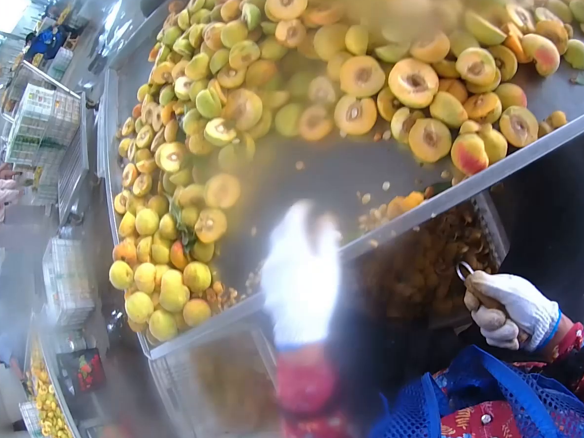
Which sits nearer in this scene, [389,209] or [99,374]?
[389,209]

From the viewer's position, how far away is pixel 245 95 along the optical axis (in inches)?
20.01

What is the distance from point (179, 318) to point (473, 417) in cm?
56.1

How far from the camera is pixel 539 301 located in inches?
10.06

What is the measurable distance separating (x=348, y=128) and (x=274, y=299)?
29.2cm

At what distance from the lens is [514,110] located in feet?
1.06

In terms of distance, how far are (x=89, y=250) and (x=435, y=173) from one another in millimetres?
2237

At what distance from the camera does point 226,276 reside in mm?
561

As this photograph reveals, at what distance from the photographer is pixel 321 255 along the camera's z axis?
0.32 meters

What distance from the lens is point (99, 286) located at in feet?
5.52

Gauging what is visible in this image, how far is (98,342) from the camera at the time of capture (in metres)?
1.70

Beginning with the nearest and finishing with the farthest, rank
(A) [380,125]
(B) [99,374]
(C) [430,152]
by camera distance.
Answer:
(C) [430,152], (A) [380,125], (B) [99,374]

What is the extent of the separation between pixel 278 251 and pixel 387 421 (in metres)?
0.22

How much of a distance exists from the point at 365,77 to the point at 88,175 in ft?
6.64

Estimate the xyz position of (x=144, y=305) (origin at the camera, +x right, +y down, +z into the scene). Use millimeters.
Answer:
(-313, 169, 557)

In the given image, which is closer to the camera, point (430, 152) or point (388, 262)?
point (430, 152)

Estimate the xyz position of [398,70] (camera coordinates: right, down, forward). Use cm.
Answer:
(14.2, -21.5, 37.2)

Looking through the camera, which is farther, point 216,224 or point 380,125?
point 216,224

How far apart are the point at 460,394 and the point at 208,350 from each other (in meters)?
0.89

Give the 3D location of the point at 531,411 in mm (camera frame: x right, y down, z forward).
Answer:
(204, 164, 158)

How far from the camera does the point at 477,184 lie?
12.87 inches

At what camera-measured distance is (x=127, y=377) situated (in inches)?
58.80

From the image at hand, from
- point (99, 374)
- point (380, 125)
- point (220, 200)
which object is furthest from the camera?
point (99, 374)
